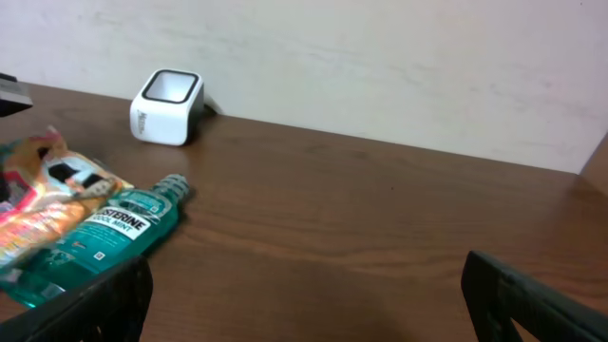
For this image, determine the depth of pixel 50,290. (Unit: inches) 8.7 inches.
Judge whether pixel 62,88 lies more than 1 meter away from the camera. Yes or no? No.
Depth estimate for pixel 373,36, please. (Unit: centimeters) 50.9 centimeters.
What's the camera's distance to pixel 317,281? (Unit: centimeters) 29.2 centimeters.
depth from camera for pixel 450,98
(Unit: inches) 21.5 inches.
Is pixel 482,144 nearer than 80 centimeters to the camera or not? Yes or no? Yes.
